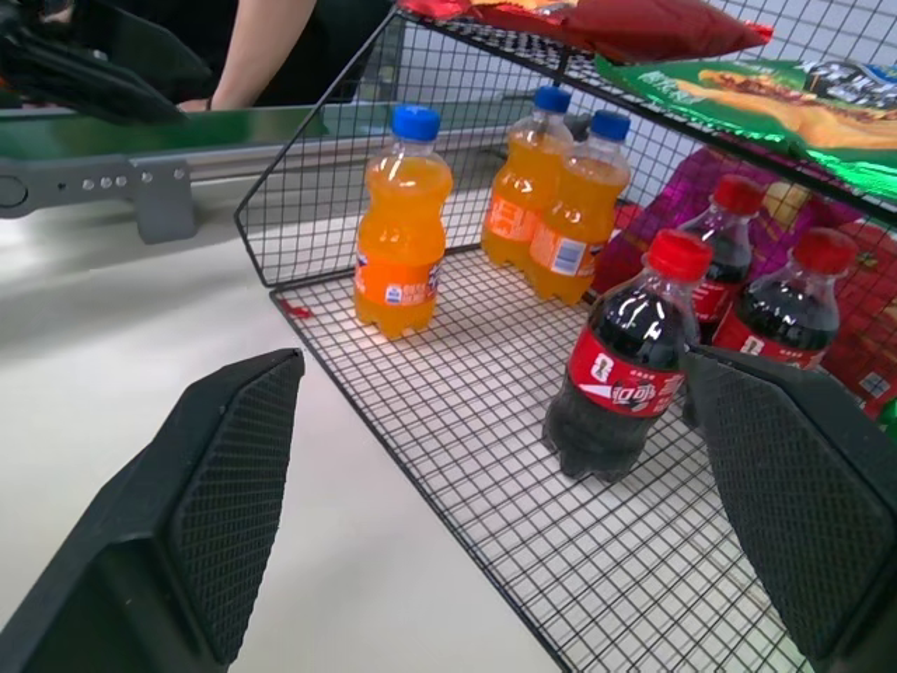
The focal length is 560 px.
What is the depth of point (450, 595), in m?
0.267
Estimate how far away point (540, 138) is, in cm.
45.9
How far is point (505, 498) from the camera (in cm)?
32.0
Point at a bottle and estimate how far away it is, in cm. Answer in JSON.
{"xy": [409, 178], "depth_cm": 34.2}
